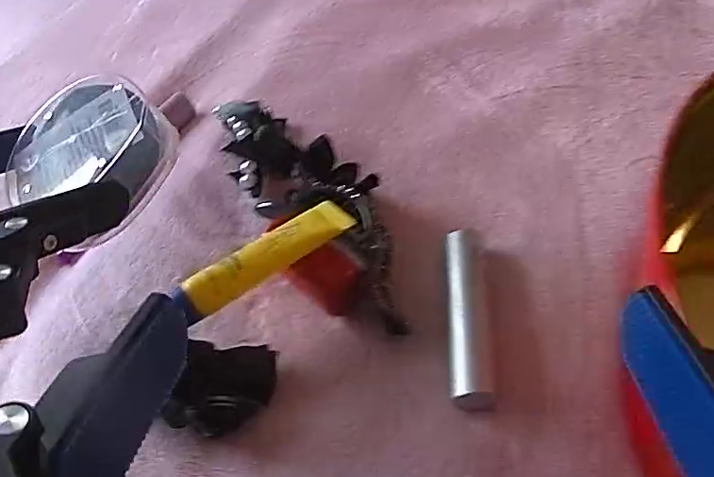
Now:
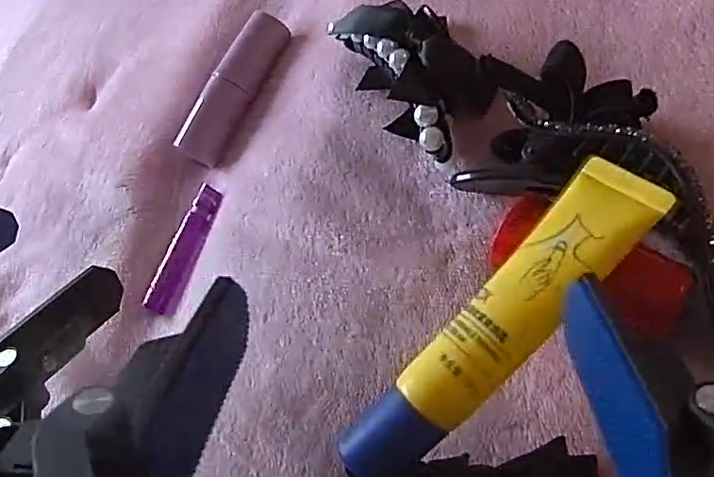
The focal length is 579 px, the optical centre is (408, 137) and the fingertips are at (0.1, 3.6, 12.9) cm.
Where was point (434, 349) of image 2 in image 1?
[206, 268]
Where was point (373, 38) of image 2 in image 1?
[235, 119]
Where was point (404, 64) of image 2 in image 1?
[244, 137]
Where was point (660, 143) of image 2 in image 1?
[364, 200]
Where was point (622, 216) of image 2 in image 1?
[320, 228]
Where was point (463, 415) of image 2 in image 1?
[211, 309]
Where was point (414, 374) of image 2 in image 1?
[192, 281]
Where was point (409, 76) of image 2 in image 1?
[245, 144]
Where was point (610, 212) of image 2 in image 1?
[315, 225]
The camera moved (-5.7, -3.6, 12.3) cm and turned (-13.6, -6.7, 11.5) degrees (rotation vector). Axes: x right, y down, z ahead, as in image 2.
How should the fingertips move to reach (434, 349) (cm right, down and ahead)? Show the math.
In image 1: (206, 268)
Lens distortion: significant, but it mostly cancels in the depth
With the camera's turn undone = (206, 268) rotated by (13.6, 6.7, -11.5) degrees = (299, 156)
Parallax in y = 156 - 349 = -193 px
Pixels from centre = 156 - 137 = 19 px
Depth = (focal length * move down - pixels from centre * move ahead) / parallax = (579 * (-3.6) - 19 * 12.3) / (-193) = (-2084.4 - 233.7) / (-193) = -2318.1 / (-193) = 12.0 cm
Right of the camera ~ 0.6 cm
Down from the camera ~ 4.6 cm
Offset = (right, down, depth) - fingertips = (0.6, 4.6, 12.0) - (0.1, 3.6, 12.9) = (0.5, 1.0, -0.9) cm
If I closed now, would that point be between the fingertips? yes
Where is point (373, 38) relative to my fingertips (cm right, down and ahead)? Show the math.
In image 1: (235, 119)
Lens distortion: too large to triangulate
Depth ~ 20.1 cm
Right of the camera = (x - centre x) * depth / focal length = (373 - 408) * 20.1 / 579 = -1.2 cm
Down from the camera = (y - centre y) * depth / focal length = (38 - 137) * 20.1 / 579 = -3.4 cm
Offset = (right, down, depth) - fingertips = (-1.2, -3.4, 20.1) - (0.1, 3.6, 12.9) = (-1.3, -7.0, 7.2) cm
If I closed now, would that point be between the fingertips? no
